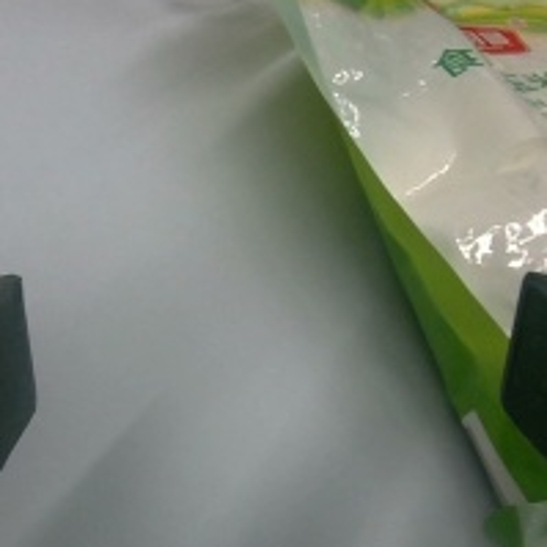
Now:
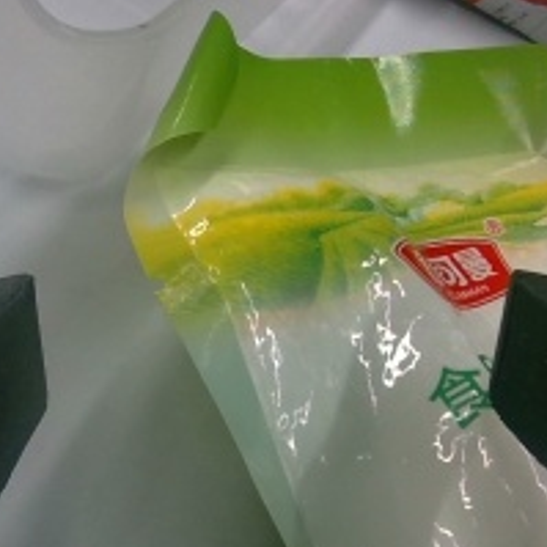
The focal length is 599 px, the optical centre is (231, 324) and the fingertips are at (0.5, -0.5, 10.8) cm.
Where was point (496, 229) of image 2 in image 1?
[518, 24]
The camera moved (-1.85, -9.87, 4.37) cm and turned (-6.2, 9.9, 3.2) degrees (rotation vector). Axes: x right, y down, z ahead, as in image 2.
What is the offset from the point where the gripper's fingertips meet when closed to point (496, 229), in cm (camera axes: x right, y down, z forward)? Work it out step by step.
In image 1: (518, 24)
Lens distortion: small
With the camera's turn undone = (518, 24) rotated by (6.2, -9.9, -3.2) degrees = (394, -52)
Parallax in y = -52 − 229 = -281 px
Pixels from centre = -52 − 324 = -376 px
Depth = (focal length × move down − pixels from centre × move ahead) ÷ parallax = (599 × (-9.87) − (-376) × 4.37) ÷ (-281) = (-5912.13 − (-1643.12)) ÷ (-281) = -4269.01 ÷ (-281) = 15.2 cm
Right of the camera = (x − centre x) × depth ÷ focal length = (496 − 231) × 15.2 ÷ 599 = 6.7 cm
Down from the camera = (y − centre y) × depth ÷ focal length = (229 − 324) × 15.2 ÷ 599 = -2.4 cm
Offset = (right, down, depth) − fingertips = (6.7, -2.4, 15.2) − (0.5, -0.5, 10.8) = (6.2, -1.9, 4.4) cm
Would the fingertips close on that exact spot? no
